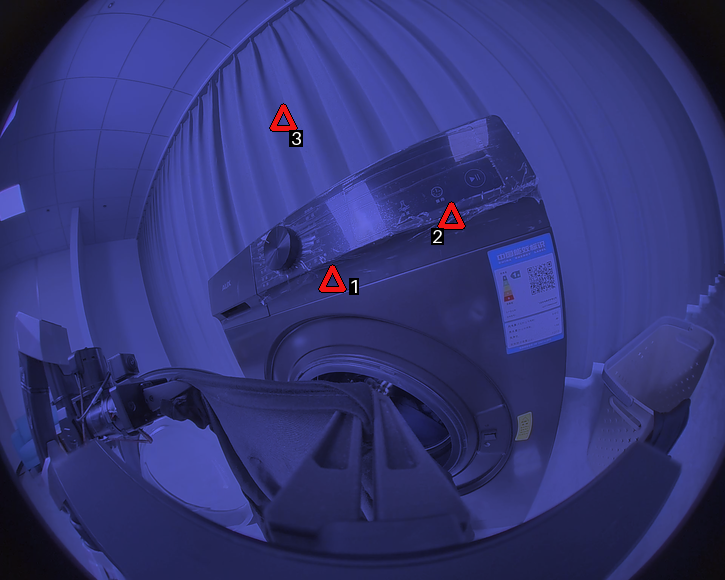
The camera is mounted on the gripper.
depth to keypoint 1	231 mm
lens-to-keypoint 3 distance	805 mm
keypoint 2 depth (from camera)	160 mm
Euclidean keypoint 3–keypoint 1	1155 mm
